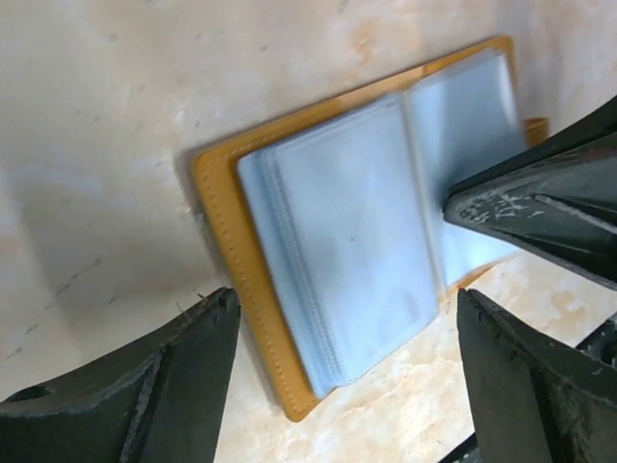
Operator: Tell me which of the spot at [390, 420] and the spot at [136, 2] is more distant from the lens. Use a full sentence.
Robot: From the camera's viewpoint, the farther of the spot at [390, 420] and the spot at [136, 2] is the spot at [390, 420].
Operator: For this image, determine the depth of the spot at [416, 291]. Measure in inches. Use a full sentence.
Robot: Relative to the camera, the spot at [416, 291] sits at a depth of 8in.
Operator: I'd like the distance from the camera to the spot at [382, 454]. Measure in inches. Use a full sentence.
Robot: Relative to the camera, the spot at [382, 454] sits at a depth of 9in.
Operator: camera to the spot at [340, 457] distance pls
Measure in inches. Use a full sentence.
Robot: The camera is separated from the spot at [340, 457] by 8in.
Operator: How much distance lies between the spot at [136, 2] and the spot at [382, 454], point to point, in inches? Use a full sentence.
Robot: In the real scene, the spot at [136, 2] and the spot at [382, 454] are separated by 8in, point to point.
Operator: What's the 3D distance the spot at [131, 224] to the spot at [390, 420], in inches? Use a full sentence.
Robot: Measured in 3D, the distance from the spot at [131, 224] to the spot at [390, 420] is 6in.
